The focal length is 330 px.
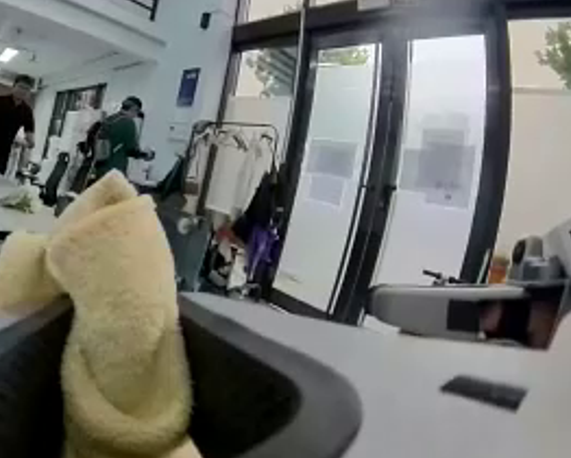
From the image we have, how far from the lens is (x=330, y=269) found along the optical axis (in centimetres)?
300.8

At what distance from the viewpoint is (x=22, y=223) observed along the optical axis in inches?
32.31

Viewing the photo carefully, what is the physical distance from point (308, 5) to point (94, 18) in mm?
2476

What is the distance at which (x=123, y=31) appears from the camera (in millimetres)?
3235

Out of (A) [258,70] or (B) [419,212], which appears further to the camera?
(A) [258,70]

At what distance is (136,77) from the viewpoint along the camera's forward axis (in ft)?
13.50

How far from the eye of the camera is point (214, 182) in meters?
3.62

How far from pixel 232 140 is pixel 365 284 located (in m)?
1.79

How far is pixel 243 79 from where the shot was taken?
353.2 cm

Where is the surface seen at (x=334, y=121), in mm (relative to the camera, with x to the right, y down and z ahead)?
(471, -920, 3009)

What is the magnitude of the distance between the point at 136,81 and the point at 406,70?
3544 millimetres

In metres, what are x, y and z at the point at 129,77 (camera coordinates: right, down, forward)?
(-2.217, -2.278, 4.225)

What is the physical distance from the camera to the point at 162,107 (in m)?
3.73

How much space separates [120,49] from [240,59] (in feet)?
5.28

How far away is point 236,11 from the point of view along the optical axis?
3.45m

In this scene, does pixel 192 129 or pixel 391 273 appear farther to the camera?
pixel 192 129

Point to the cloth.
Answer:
(118,426)
